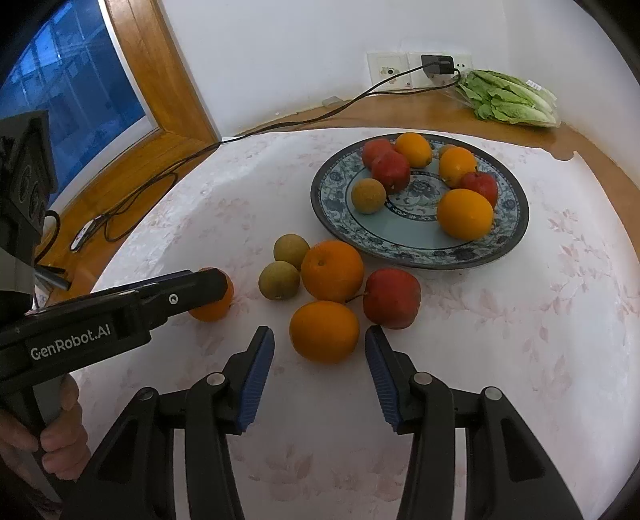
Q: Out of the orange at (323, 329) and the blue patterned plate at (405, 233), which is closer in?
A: orange
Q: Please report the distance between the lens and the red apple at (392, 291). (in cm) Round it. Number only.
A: 11
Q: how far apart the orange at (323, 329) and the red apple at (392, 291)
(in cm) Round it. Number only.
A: 4
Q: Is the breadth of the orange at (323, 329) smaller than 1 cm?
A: no
